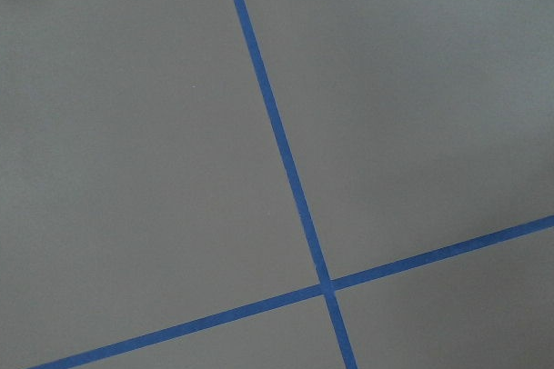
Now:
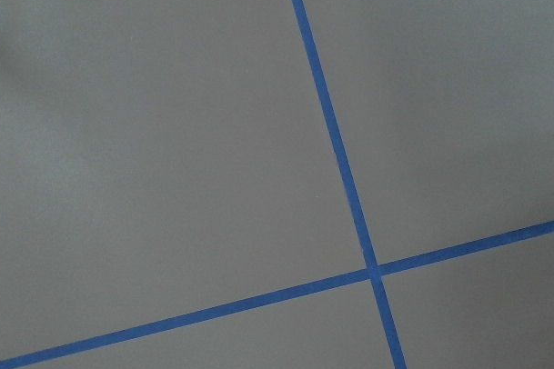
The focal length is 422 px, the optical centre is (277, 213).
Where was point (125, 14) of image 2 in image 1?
[67, 27]
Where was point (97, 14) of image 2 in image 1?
[37, 27]
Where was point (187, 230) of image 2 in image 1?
[137, 250]
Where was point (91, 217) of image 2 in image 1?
[34, 240]
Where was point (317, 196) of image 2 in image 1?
[268, 213]
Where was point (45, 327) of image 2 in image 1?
out of view
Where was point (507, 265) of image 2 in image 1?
[455, 276]
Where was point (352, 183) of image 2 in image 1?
[303, 198]
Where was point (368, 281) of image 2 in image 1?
[322, 296]
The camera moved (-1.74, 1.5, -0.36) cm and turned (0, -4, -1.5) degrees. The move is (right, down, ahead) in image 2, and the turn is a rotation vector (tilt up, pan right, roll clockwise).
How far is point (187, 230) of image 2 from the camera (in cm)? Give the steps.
Match in image 1: (137, 250)
Lens distortion: small
With the camera's turn undone = (137, 250) rotated by (0, 4, 1.5) degrees = (168, 246)
Parallax in x = 168 - 187 = -19 px
Pixels from centre = 168 - 277 = -109 px
Depth = (focal length * move right - pixels from centre * move ahead) / parallax = (422 * (-1.74) - (-109) * (-0.36)) / (-19) = (-734.28 - 39.24) / (-19) = -773.52 / (-19) = 40.7 cm
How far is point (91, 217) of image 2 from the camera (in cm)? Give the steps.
Match in image 1: (34, 240)
Lens distortion: small
With the camera's turn undone = (34, 240) rotated by (0, 4, 1.5) degrees = (71, 233)
Parallax in x = 71 - 91 = -20 px
Pixels from centre = 71 - 277 = -206 px
Depth = (focal length * move right - pixels from centre * move ahead) / parallax = (422 * (-1.74) - (-206) * (-0.36)) / (-20) = (-734.28 - 74.16) / (-20) = -808.44 / (-20) = 40.4 cm
